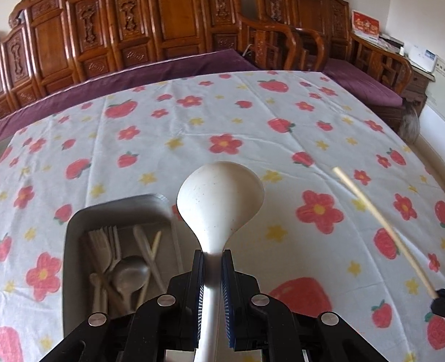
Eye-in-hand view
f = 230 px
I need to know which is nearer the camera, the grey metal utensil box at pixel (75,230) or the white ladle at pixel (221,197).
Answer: The white ladle, by the look of it.
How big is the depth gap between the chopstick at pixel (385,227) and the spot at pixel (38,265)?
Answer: I'd say 0.052 metres.
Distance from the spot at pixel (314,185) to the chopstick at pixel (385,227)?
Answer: Just about 0.131 metres.
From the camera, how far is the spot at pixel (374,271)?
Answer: About 0.222 metres.
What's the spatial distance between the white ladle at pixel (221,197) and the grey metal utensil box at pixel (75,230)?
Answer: My estimate is 0.191 metres.
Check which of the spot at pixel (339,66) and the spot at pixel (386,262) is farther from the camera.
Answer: the spot at pixel (339,66)
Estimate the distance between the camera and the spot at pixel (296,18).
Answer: Roughly 1.056 metres.
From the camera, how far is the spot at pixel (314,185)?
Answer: About 0.315 metres.
